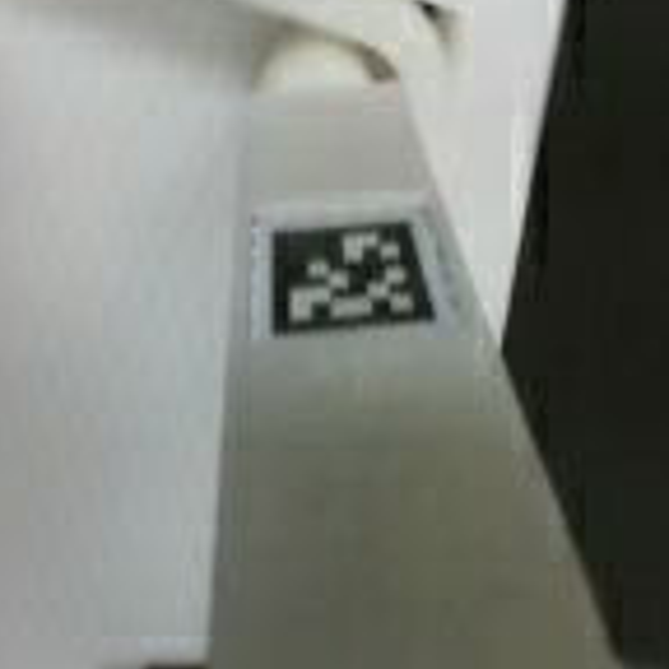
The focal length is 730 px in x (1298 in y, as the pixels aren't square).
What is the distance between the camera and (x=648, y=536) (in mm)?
222

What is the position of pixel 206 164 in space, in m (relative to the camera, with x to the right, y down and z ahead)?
(-0.032, -0.024, 0.183)

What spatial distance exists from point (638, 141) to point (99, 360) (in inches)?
5.74

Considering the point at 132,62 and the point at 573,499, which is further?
the point at 573,499

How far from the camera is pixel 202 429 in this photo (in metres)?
0.20

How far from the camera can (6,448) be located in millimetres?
195

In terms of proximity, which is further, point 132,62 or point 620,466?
point 620,466

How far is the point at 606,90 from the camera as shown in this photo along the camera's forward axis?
0.19 m

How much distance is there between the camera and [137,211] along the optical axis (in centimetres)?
18.4

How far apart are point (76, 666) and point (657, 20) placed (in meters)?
0.19

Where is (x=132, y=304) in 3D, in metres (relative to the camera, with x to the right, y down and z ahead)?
(-0.052, -0.004, 0.189)

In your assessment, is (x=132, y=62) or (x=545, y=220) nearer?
(x=132, y=62)

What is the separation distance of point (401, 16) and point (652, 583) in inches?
5.38

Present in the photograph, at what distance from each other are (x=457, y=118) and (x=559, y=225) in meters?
0.05

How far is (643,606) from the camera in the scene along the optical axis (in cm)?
22.7

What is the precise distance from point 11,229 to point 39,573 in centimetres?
5.6

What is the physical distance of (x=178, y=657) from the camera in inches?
8.35

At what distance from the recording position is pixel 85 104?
17.7cm

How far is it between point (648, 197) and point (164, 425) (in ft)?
0.44

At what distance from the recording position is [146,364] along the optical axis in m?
0.19

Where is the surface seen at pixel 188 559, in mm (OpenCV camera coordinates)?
(-41, 36, 206)
